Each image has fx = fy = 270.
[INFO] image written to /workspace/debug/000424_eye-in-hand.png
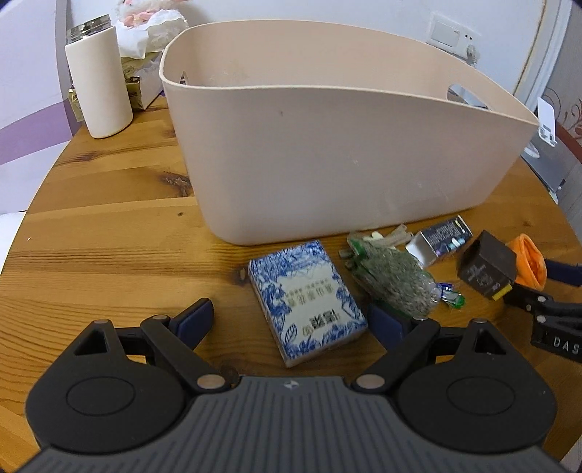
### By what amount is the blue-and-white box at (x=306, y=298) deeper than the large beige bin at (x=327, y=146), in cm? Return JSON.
{"value_cm": 2.7}

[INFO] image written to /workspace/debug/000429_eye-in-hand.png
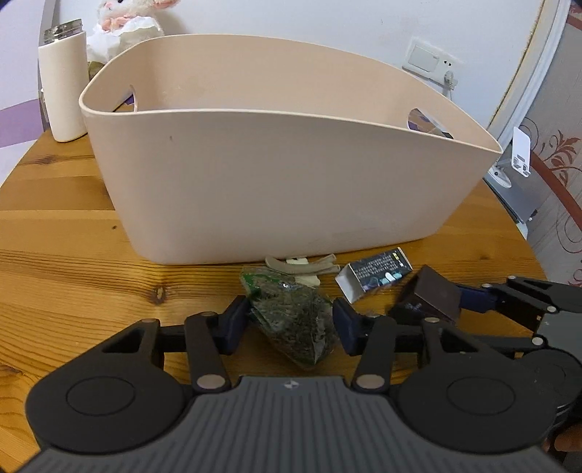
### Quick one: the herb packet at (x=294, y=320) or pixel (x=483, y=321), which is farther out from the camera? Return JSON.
{"value": "pixel (x=483, y=321)"}

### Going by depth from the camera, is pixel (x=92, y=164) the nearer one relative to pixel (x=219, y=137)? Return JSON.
{"value": false}

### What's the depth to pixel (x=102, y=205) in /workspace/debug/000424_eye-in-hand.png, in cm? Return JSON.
{"value_cm": 20.3}

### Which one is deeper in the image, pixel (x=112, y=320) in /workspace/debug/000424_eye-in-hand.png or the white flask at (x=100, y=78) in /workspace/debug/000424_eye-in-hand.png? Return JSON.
{"value": "white flask at (x=100, y=78) in /workspace/debug/000424_eye-in-hand.png"}

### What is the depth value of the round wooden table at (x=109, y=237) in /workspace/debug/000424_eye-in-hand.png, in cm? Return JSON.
{"value_cm": 18.4}

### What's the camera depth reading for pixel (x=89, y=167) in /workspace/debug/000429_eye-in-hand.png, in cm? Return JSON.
{"value_cm": 22.3}

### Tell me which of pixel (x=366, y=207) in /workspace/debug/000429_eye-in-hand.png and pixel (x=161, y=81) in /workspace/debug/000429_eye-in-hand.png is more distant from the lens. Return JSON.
{"value": "pixel (x=161, y=81) in /workspace/debug/000429_eye-in-hand.png"}

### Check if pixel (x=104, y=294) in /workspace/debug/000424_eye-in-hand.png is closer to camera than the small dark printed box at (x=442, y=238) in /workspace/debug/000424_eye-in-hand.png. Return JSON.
{"value": true}

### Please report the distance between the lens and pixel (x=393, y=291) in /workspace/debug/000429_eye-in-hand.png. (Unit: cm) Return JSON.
{"value_cm": 20.2}

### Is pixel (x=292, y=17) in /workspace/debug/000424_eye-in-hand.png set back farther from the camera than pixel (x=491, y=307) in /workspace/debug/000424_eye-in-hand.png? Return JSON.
{"value": true}

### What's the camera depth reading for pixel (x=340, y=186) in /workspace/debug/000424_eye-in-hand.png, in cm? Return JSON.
{"value_cm": 14.8}

